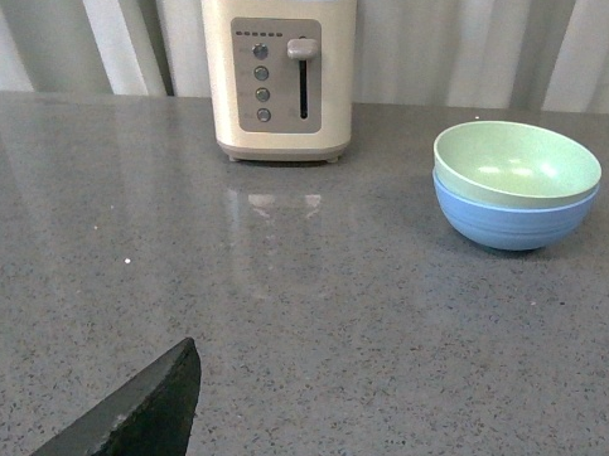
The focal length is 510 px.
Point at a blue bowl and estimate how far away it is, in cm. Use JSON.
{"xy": [510, 226], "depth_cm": 38.9}
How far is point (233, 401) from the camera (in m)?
0.286
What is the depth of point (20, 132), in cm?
62.2
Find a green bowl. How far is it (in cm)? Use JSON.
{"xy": [516, 160], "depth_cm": 48.8}
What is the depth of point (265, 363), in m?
0.312
